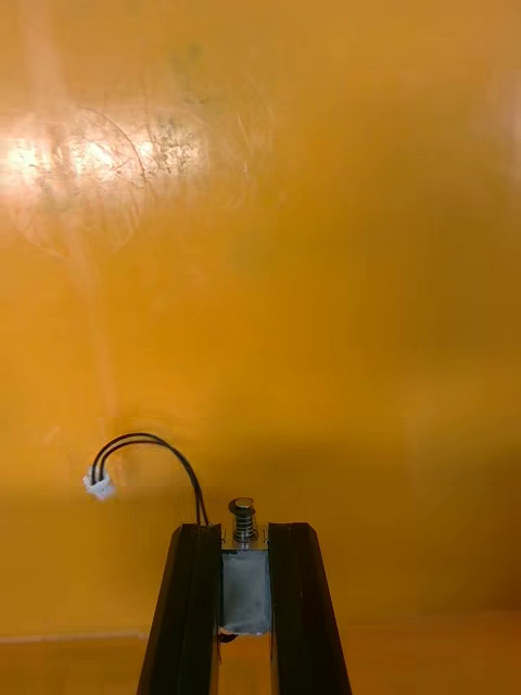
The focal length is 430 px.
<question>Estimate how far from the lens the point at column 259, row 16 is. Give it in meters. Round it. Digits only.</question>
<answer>0.08</answer>
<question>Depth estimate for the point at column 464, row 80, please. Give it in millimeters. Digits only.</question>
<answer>88</answer>
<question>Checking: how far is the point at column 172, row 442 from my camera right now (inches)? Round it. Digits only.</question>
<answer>4</answer>
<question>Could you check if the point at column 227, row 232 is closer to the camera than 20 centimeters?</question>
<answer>Yes.</answer>
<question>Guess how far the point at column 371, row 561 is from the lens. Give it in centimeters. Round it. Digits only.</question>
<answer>13</answer>
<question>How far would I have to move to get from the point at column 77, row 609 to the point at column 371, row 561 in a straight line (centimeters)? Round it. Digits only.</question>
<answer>9</answer>
